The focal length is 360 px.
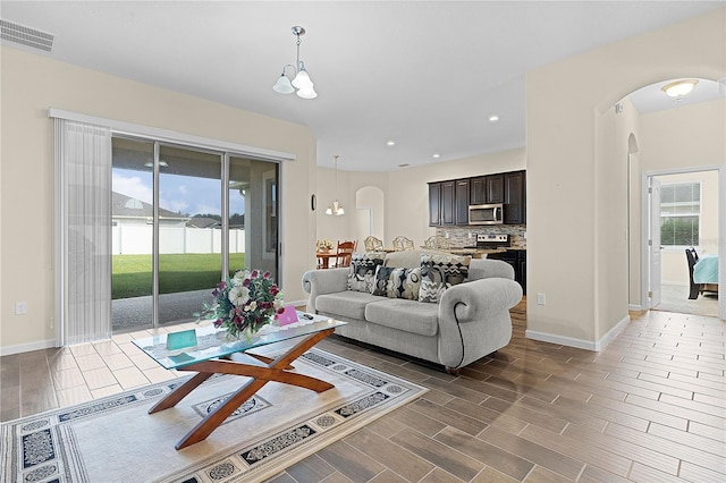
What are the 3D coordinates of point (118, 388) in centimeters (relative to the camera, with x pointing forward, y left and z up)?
(259, 178, -107)

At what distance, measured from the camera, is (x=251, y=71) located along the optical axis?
3.72m

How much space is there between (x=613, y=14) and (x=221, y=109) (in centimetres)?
425

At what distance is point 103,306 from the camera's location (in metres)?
3.75

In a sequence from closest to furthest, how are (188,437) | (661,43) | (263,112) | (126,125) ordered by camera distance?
(188,437) < (661,43) < (126,125) < (263,112)

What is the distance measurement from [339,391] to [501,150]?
6452 millimetres

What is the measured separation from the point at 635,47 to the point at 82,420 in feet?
16.4

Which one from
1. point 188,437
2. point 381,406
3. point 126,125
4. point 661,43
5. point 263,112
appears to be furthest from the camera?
point 263,112

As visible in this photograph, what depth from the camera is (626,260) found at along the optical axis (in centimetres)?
466

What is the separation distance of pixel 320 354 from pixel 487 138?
509cm

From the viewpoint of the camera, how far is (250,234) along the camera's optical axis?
512 cm

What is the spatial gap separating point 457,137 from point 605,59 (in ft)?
10.4

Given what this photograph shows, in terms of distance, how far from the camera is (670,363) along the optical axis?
9.91ft

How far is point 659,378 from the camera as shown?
2.71 m

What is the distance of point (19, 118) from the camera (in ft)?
10.9

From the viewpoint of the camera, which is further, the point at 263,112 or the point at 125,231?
the point at 263,112

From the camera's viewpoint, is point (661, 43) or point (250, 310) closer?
point (250, 310)

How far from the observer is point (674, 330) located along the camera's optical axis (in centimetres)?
403

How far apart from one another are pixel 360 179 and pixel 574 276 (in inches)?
277

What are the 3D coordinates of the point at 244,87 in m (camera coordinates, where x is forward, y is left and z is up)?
(4.14, 1.38, 1.79)

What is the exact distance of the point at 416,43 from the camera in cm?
313

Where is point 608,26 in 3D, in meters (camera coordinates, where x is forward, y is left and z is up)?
(2.93, -2.02, 1.77)
